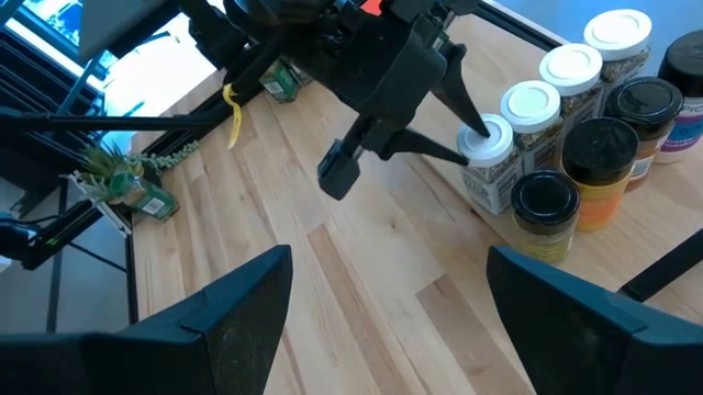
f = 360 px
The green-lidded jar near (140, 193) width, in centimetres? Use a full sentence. To grasp the green-lidded jar near (140, 193), the gripper must open about 4.9 centimeters.
